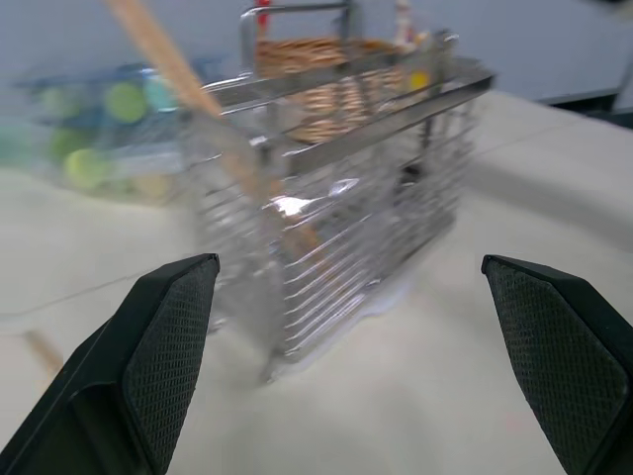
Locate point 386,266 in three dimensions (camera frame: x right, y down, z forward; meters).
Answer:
(0.050, 0.020, 0.286)

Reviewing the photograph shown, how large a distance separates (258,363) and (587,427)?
19.5 centimetres

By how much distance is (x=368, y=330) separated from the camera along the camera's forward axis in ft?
0.86

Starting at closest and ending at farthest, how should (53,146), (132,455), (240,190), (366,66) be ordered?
(132,455), (240,190), (366,66), (53,146)

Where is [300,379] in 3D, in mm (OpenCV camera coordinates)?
(-10, 82, 229)

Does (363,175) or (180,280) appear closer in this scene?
(180,280)

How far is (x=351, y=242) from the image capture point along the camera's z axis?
0.24 meters

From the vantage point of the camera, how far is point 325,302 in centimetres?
24.9

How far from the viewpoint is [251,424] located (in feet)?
0.67

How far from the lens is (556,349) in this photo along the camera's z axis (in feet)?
0.24

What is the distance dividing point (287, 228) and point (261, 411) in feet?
0.33

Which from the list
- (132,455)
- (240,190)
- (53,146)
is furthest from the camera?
(53,146)

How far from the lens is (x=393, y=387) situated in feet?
0.74

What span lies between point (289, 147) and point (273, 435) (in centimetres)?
14.4

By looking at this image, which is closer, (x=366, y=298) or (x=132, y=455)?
(x=132, y=455)

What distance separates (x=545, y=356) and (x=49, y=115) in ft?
1.70

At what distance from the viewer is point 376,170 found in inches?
8.83

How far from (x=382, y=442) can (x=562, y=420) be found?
14.6 centimetres

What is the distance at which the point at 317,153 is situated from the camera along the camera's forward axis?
164 mm

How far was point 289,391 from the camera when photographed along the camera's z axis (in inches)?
8.72

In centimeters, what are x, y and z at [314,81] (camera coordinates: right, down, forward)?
(-0.2, -9.9, 24.4)

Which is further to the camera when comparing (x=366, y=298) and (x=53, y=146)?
(x=53, y=146)

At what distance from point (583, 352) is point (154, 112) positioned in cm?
38.7
